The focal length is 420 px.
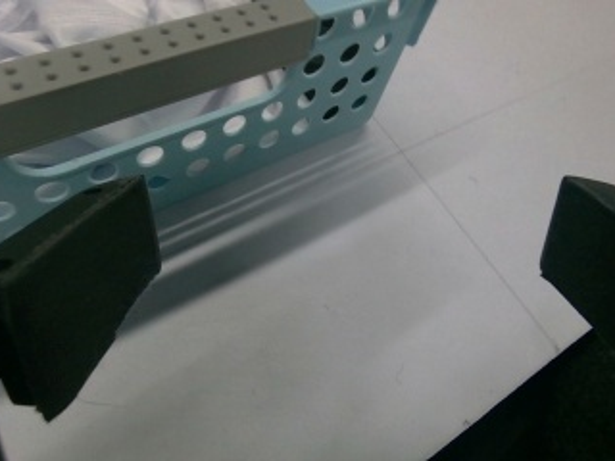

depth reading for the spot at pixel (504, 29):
9.9 in.
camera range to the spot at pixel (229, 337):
5.8 in.
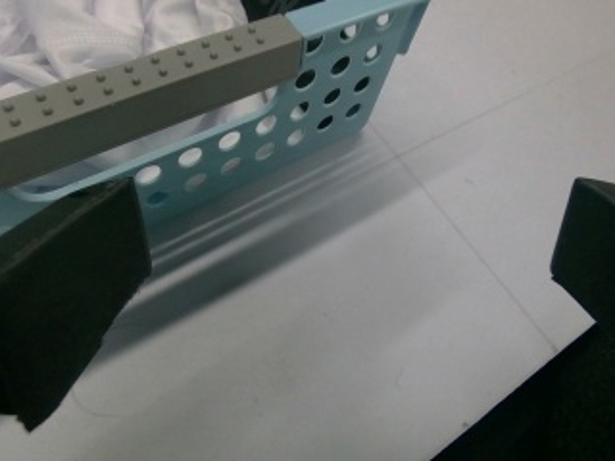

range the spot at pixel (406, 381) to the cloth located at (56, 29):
7.3 in.
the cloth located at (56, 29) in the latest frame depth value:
6.3 in.
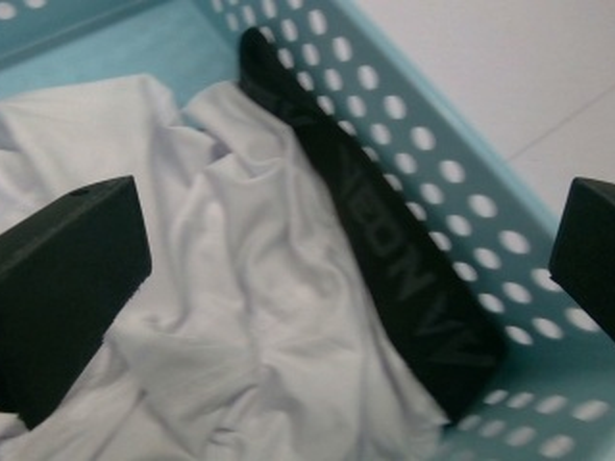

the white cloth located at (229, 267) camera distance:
6.5 in.
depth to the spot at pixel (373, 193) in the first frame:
7.2 in.
